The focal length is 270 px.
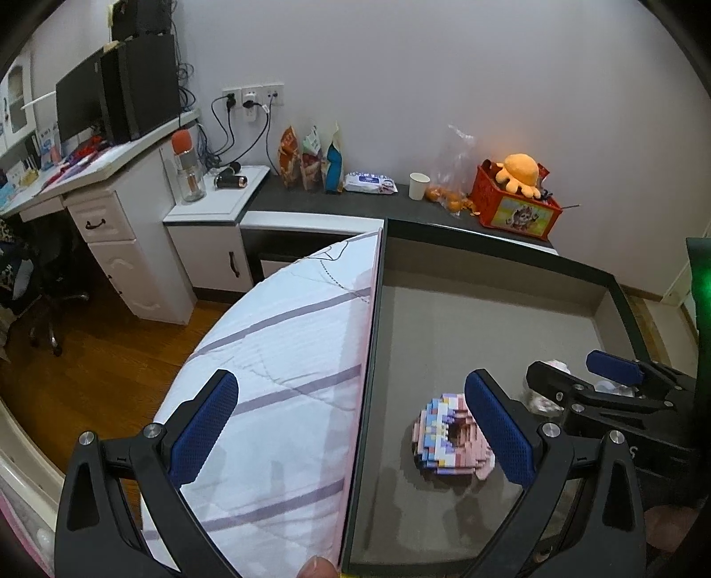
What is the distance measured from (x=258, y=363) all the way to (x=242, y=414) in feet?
0.133

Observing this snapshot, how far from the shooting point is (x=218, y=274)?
980mm

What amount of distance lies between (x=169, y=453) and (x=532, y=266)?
29.3 cm

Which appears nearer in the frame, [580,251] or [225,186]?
[225,186]

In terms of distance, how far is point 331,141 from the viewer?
820mm

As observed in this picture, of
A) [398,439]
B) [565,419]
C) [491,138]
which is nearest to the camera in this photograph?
[565,419]

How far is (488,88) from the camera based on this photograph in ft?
2.261

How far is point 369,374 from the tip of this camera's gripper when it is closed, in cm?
1.2

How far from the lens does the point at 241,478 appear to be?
0.131m

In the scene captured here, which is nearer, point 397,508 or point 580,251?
point 397,508

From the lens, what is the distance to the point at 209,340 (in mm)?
200

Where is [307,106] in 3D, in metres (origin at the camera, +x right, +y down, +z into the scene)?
(-0.151, -0.681, 0.828)

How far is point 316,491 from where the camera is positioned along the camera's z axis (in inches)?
5.23

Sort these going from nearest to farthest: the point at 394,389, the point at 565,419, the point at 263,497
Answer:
1. the point at 565,419
2. the point at 263,497
3. the point at 394,389

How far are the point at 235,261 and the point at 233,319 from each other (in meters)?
0.781

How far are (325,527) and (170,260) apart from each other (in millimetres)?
1026

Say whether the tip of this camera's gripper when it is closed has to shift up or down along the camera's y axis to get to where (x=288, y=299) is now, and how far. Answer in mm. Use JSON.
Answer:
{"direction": "up", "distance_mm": 29}

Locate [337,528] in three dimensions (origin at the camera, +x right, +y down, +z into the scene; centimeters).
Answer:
(-0.7, 13.6, 11.5)

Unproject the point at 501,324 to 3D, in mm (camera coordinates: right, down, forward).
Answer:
(138, 29, 221)

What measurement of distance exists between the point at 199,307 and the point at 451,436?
119.9 cm

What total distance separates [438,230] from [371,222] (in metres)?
0.655

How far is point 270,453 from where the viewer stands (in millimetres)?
146

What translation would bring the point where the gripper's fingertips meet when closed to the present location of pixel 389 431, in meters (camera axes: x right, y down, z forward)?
(0.026, 0.055, 0.029)

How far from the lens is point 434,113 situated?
807mm

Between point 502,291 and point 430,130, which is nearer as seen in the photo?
point 502,291

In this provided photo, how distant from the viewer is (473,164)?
93.4cm

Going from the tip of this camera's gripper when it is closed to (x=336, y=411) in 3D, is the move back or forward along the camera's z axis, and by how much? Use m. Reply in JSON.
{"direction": "forward", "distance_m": 0.039}
